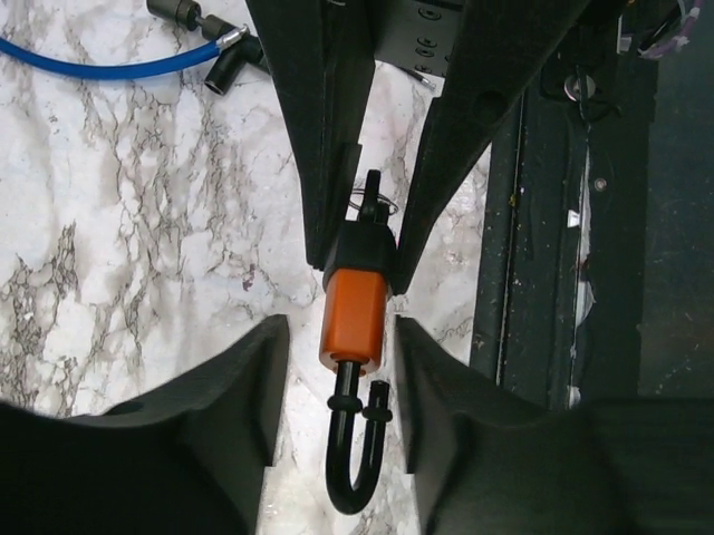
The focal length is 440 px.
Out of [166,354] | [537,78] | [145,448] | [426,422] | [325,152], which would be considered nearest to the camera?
[145,448]

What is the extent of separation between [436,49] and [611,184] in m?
0.36

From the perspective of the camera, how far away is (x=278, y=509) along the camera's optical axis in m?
0.38

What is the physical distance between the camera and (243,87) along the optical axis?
420 millimetres

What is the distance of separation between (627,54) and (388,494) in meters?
0.48

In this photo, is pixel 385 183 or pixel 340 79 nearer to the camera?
pixel 340 79

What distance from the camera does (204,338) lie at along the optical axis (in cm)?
39.2

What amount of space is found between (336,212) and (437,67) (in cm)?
6.1

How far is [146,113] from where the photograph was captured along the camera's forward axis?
414 mm

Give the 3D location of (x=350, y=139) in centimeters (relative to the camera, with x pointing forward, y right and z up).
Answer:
(14.6, -0.3, 4.5)

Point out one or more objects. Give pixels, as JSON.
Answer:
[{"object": "black shackle", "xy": [357, 451]}]

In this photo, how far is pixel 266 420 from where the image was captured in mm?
123

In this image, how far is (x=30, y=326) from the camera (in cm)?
38.8

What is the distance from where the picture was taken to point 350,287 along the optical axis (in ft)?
0.43

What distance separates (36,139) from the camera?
1.339 ft

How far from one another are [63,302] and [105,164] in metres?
0.13

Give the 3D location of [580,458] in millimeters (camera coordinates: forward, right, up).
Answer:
(36, 18, -16)

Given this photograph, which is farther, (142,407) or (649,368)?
(649,368)
